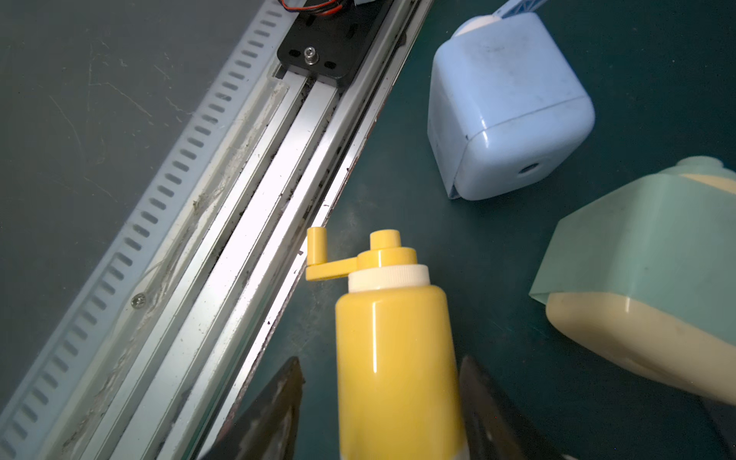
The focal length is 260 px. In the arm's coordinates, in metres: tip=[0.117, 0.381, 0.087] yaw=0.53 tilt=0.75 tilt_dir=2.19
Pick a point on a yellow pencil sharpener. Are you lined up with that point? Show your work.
Yellow pencil sharpener: at (396, 401)
Spot straight below the gripper: (376, 372)
Error right in the image ≈ 0.007 m
Error up in the image ≈ -0.006 m
Image right, in the arm's axes = (cos(yaw), sin(yaw)) = (cos(0.53), sin(0.53)) = (0.863, 0.506)
Image up, in the arm's axes = (-sin(yaw), cos(yaw)) = (-0.506, 0.863)
Move = error right × image right + error up × image up = 0.007 × (0.863, 0.506) + (-0.006) × (-0.506, 0.863) = (0.009, -0.002) m
Target = tip + move = (0.117, 0.381) + (0.009, -0.002) = (0.126, 0.379) m
Distance to move = √(0.009² + (-0.002)²) = 0.009 m
Lined up (within 0.02 m)? 0.009 < 0.02, so yes
